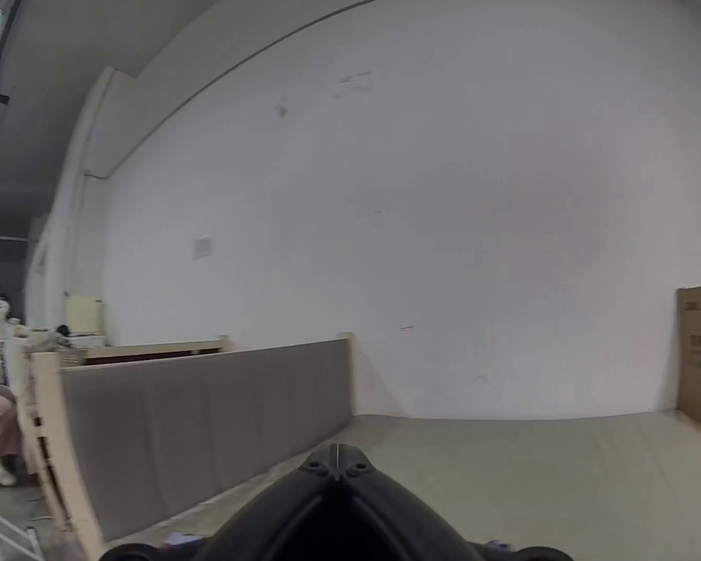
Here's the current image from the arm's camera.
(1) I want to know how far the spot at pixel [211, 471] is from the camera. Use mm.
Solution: About 550 millimeters.
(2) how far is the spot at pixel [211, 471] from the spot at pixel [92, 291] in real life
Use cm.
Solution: About 391.5 centimeters.
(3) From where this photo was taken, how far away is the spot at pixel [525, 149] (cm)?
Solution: About 110.6 centimeters.
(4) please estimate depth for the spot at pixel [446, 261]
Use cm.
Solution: About 122.0 centimeters.
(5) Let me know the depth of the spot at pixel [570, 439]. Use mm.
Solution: About 698 millimeters.
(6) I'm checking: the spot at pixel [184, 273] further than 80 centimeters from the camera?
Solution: Yep.
